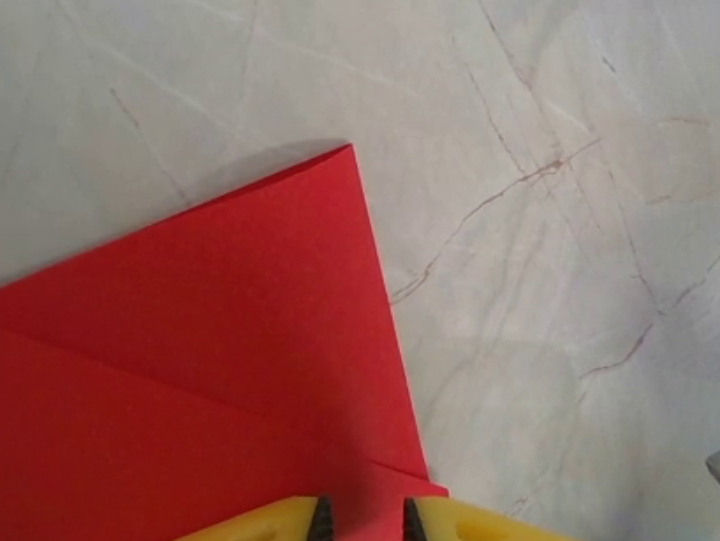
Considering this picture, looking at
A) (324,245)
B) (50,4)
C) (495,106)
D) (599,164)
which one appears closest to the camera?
(50,4)

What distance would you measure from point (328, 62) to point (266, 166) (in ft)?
0.051

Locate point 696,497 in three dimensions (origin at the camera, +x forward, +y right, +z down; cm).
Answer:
(19.1, 9.3, 6.3)

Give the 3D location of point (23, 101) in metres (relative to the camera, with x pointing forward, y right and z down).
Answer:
(0.063, -0.031, -0.016)

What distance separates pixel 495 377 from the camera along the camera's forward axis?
0.388 ft

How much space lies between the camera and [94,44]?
0.066 meters

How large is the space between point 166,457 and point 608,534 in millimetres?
118

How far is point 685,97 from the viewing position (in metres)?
0.150

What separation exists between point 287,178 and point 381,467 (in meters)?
0.045

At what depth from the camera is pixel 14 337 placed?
0.065 metres

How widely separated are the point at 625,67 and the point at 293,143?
8.0 cm

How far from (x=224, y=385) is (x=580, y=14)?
88mm

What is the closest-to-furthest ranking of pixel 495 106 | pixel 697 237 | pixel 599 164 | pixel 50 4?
pixel 50 4
pixel 495 106
pixel 599 164
pixel 697 237

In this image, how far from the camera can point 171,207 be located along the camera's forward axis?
0.244 ft

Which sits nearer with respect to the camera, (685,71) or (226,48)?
(226,48)

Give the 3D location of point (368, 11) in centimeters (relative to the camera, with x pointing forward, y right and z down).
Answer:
(8.8, 0.1, -3.3)

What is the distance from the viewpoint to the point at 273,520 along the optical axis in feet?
0.265

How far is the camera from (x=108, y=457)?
0.238 ft

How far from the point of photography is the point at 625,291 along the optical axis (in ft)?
0.474

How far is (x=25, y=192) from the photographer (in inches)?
2.53

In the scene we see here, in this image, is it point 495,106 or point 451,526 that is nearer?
point 451,526

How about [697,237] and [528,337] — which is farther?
[697,237]

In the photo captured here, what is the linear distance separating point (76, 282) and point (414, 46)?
0.054 metres
